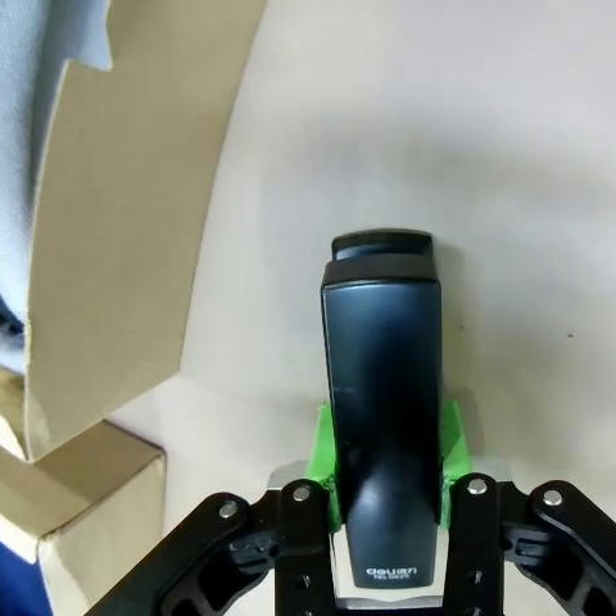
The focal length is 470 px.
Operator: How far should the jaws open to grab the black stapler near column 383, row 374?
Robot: 26 millimetres.
